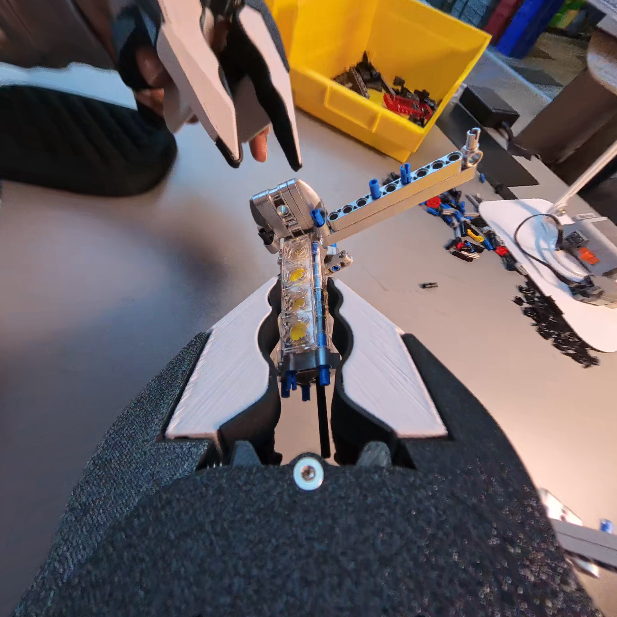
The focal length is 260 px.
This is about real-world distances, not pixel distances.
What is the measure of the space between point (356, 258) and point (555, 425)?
0.739ft

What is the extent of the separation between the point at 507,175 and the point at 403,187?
43.0 centimetres

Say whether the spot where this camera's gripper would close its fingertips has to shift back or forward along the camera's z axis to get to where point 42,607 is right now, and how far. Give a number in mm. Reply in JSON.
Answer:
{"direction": "back", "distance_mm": 113}

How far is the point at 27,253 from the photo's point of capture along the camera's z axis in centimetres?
20.1

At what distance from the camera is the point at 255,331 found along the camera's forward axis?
9.6 centimetres

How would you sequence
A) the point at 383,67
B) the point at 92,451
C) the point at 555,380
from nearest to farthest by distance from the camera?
the point at 92,451 < the point at 555,380 < the point at 383,67

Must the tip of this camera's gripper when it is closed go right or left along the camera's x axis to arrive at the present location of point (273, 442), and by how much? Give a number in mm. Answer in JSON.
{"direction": "left", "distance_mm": 23}

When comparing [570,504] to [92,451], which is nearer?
[92,451]

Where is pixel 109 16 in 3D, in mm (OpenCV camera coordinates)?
(-136, -199, 176)

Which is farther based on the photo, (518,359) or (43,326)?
(518,359)

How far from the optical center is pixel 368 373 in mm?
79

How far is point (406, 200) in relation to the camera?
0.14 m

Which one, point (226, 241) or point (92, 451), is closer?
point (92, 451)

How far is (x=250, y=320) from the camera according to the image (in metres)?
0.10

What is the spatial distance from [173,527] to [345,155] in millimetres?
406

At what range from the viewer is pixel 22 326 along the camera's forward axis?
176 millimetres

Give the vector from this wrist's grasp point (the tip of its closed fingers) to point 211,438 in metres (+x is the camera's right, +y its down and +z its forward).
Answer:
(-0.023, 0.046, -0.090)

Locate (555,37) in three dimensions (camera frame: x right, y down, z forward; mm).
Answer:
(4421, -4859, 4640)

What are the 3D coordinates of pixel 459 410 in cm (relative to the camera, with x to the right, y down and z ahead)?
(4.0, 2.7, 6.9)

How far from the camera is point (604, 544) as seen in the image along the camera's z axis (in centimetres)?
13.8

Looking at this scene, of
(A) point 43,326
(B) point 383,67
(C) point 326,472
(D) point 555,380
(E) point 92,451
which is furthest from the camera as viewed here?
(B) point 383,67

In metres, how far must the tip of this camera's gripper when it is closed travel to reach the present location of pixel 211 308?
0.10

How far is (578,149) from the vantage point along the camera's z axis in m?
1.86

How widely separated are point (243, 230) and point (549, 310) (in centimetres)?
33.9

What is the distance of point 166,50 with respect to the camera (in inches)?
5.07

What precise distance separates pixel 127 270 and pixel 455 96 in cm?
69.5

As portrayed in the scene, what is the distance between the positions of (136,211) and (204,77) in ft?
0.51
